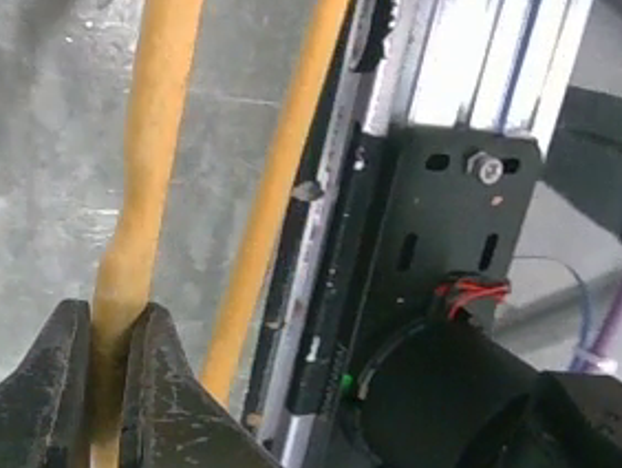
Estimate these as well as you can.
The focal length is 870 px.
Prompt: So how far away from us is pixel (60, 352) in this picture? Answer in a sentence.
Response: The camera is separated from pixel (60, 352) by 11.7 centimetres.

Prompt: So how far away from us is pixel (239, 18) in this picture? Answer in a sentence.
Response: The camera is separated from pixel (239, 18) by 26.9 centimetres.

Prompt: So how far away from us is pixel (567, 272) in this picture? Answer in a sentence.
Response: The camera is separated from pixel (567, 272) by 40.2 centimetres.

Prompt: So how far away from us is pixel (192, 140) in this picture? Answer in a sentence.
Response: The camera is separated from pixel (192, 140) by 27.7 centimetres.

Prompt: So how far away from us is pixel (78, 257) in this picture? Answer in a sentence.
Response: The camera is separated from pixel (78, 257) by 27.0 centimetres.

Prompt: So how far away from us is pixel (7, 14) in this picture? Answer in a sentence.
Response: The camera is separated from pixel (7, 14) by 22.9 centimetres.

